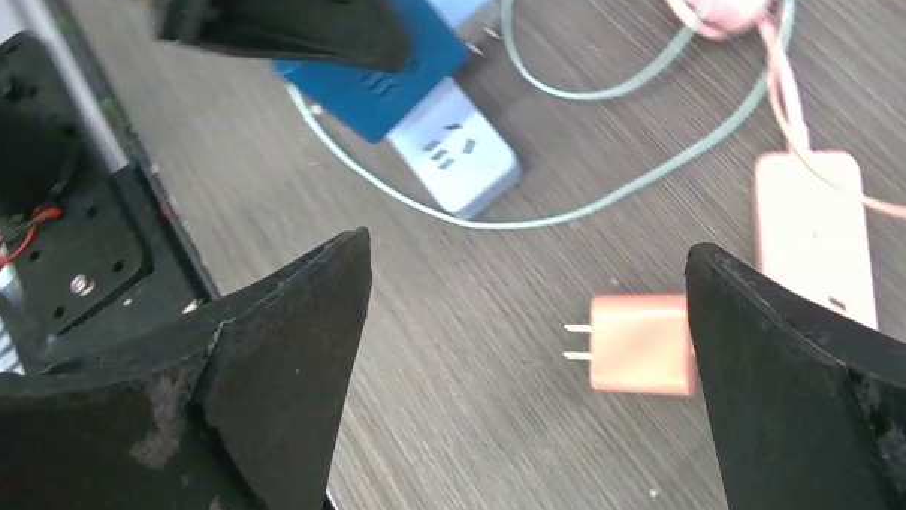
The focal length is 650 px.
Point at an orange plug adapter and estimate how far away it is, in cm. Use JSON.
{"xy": [639, 356], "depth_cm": 27.6}
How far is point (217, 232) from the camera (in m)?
0.362
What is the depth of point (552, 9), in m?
0.367
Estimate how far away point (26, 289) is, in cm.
36.1
